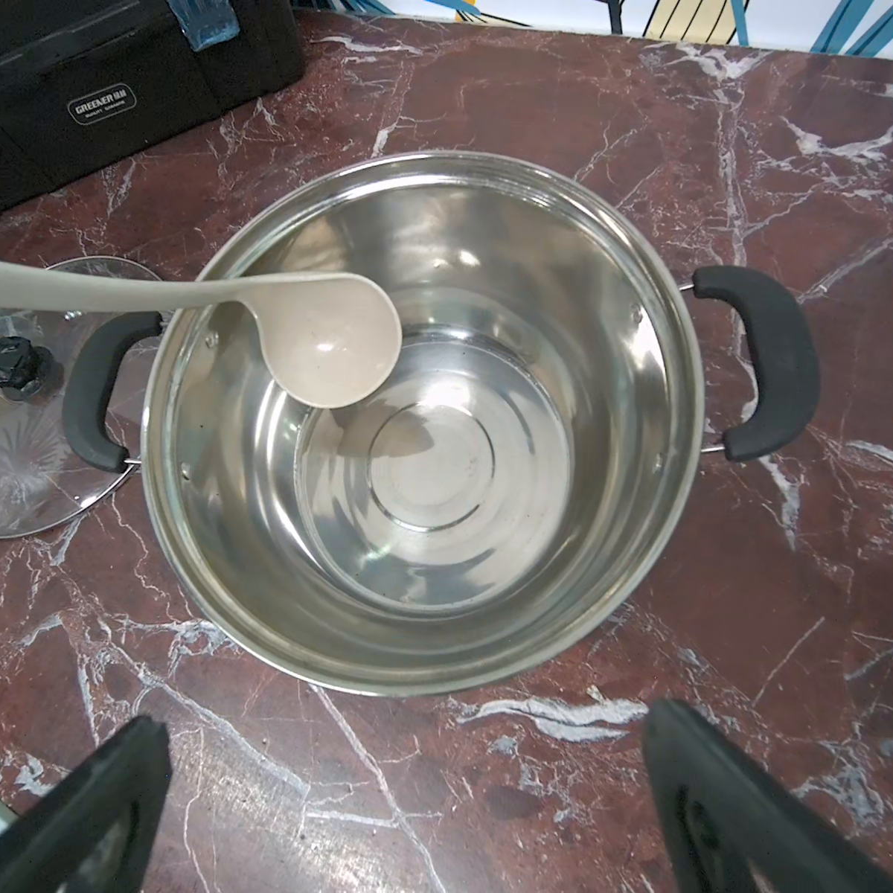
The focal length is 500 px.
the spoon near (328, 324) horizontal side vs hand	left
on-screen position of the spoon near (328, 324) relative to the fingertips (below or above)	above
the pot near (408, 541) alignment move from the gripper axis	0.2 cm to the right and 11.3 cm down
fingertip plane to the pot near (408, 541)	20.1 cm
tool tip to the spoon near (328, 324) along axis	23.1 cm
